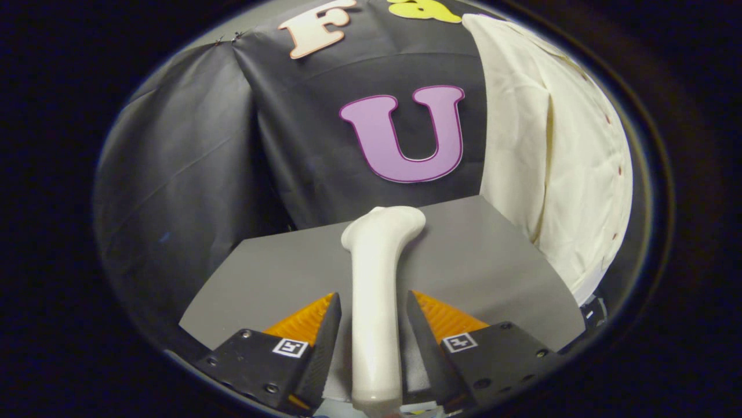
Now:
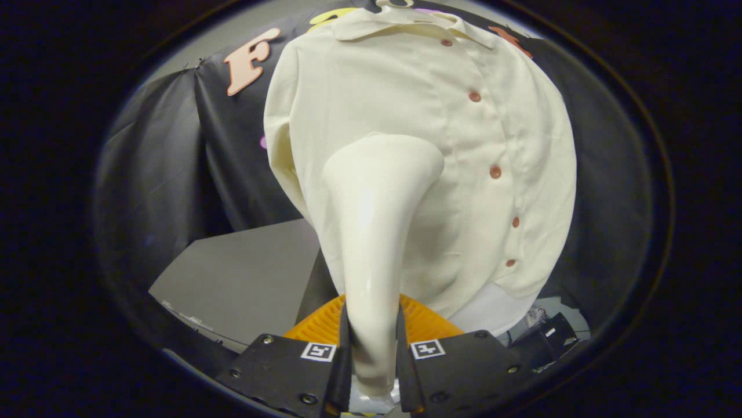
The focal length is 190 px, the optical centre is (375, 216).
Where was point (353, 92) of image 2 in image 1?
out of view
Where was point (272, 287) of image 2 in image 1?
[511, 291]
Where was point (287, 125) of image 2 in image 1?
[543, 90]
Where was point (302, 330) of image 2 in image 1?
on the gripper
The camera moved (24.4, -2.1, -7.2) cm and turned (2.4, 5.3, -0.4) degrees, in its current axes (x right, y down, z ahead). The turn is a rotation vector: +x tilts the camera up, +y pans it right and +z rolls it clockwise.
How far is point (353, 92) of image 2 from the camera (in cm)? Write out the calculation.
Match in image 1: out of view, so can't triangulate
Depth ≈ 14.9 cm
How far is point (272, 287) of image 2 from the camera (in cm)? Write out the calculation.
Match in image 1: (511, 291)
Lens distortion: too large to triangulate
Depth ≈ 20.5 cm
